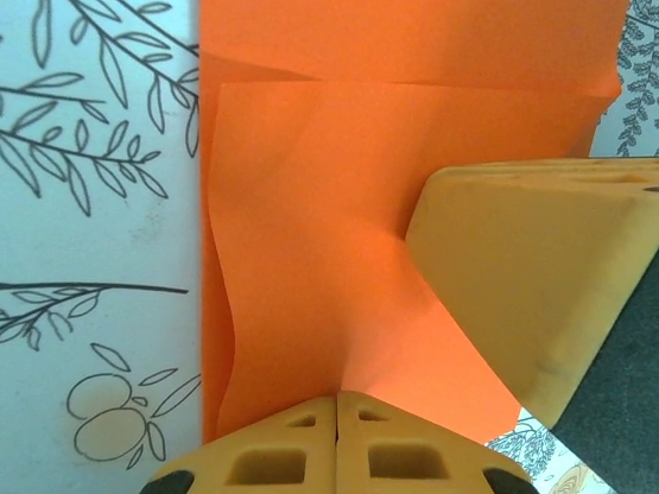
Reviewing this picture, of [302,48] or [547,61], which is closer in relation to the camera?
[302,48]

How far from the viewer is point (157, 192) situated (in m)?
0.064

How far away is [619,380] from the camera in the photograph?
0.200 feet

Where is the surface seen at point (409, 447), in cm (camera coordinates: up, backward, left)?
(-3.1, -7.1, -1.2)

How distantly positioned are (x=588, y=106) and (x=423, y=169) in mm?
48

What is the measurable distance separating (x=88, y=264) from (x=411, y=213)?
0.181 ft

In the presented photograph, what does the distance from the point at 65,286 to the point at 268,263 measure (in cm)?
2.9

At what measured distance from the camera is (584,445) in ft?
0.213

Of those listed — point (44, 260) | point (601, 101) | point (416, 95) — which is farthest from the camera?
point (601, 101)

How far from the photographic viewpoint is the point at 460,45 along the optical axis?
8.2cm

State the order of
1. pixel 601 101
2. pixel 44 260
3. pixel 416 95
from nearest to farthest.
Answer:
pixel 44 260 < pixel 416 95 < pixel 601 101

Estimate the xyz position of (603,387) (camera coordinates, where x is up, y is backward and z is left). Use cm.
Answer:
(-1.9, -6.2, -3.6)

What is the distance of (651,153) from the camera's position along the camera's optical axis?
132 mm

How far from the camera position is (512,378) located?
0.224 ft

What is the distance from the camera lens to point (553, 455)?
0.543 ft

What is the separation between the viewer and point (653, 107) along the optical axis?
0.409ft

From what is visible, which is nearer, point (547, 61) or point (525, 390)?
point (525, 390)

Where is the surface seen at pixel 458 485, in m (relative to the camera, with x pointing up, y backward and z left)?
(-0.030, -0.060, -0.017)

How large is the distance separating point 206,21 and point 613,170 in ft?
0.225

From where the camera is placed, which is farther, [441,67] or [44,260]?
[441,67]

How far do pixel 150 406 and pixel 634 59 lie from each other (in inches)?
5.17

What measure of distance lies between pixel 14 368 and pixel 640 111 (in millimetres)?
147

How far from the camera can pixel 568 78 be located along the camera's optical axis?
3.89 inches
